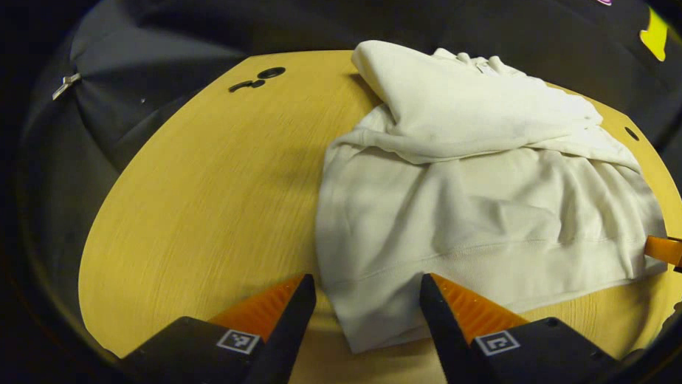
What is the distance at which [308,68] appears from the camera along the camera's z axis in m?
0.388

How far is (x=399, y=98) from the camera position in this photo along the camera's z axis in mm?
233

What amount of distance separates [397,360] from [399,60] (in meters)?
0.347

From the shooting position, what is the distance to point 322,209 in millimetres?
188

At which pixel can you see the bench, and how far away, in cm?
[209,193], 21.6 cm

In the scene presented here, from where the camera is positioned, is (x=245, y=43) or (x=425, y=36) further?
(x=245, y=43)

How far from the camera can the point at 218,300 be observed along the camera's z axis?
14.7 centimetres

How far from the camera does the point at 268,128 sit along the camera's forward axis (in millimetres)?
273

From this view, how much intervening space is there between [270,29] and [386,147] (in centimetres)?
45.2

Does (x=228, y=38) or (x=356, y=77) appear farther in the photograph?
(x=228, y=38)

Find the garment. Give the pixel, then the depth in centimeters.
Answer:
(474, 207), 15.9 centimeters

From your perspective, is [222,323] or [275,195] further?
[275,195]

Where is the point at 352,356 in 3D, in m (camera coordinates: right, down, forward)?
(0.003, 0.119, 0.116)

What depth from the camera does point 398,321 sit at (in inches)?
4.85

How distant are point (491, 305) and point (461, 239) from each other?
61 millimetres

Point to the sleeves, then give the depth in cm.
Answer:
[460,111], 23.2 cm

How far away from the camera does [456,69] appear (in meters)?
0.273

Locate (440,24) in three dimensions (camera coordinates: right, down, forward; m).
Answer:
(0.176, -0.363, 0.312)

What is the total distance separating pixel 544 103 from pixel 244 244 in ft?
1.514

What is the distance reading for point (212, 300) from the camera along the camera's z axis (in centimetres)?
14.7
